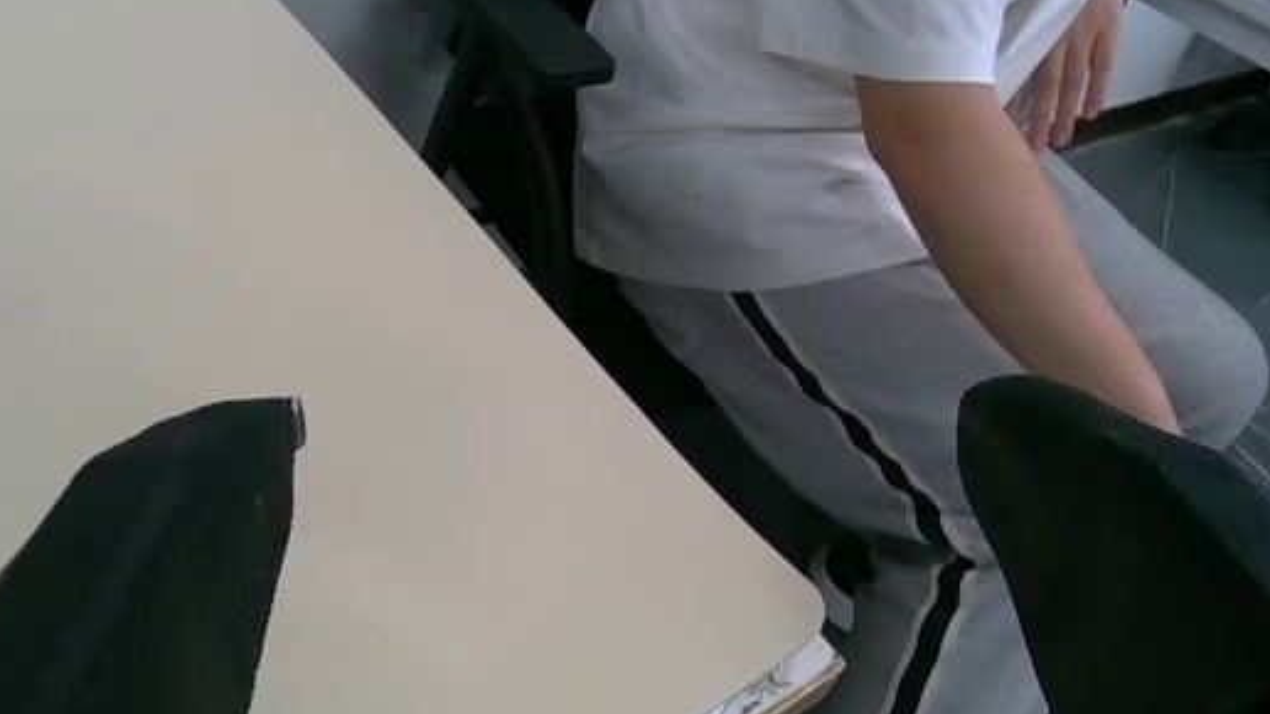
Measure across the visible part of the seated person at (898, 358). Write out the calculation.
Real size ≈ 41.5 cm
Endpoints: (697, 371), (1254, 336)
Size in pixels = √((1254 − 697)² + (371 − 336)²) = 558 px
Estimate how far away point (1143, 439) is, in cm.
7.9
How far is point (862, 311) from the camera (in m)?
0.642
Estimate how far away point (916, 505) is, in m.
0.644
